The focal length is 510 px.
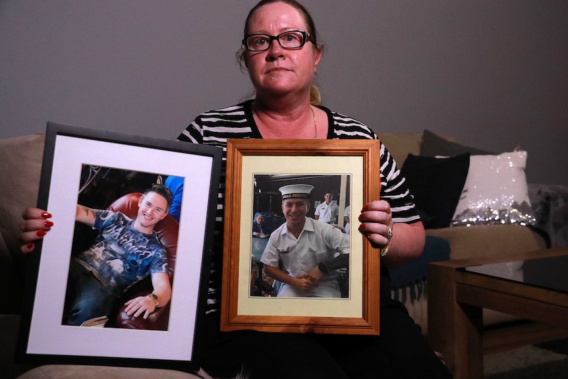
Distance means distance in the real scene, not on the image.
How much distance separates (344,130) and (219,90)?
164cm

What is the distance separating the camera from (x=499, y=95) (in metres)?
3.87

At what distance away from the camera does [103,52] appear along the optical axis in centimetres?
238

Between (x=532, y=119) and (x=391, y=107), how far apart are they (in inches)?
58.8

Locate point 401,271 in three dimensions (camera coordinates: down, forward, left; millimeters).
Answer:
(317, 1958, -456)

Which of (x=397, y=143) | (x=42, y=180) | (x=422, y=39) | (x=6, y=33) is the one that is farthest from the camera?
(x=422, y=39)

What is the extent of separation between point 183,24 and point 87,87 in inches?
22.9

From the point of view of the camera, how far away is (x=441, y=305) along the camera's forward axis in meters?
1.45

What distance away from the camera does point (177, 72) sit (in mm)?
2568

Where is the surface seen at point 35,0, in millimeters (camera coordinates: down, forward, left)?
(-849, 2270, 1114)

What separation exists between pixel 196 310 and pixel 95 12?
1938 millimetres

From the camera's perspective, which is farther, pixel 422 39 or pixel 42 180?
pixel 422 39

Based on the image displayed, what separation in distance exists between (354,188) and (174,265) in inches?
13.9

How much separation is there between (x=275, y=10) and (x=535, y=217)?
1.97 metres

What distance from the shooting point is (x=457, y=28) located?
3617 mm

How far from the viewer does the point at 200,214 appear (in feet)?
2.97

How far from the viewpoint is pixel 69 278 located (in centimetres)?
83

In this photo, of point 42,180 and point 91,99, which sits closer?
point 42,180

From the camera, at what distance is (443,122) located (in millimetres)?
3572

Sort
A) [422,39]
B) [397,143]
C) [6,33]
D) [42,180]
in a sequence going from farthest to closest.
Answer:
[422,39] > [397,143] > [6,33] > [42,180]

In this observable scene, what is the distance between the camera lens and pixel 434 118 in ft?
11.6

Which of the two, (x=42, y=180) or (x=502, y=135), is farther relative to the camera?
(x=502, y=135)

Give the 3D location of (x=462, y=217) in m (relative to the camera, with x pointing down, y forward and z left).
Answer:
(0.14, 2.45, -0.87)
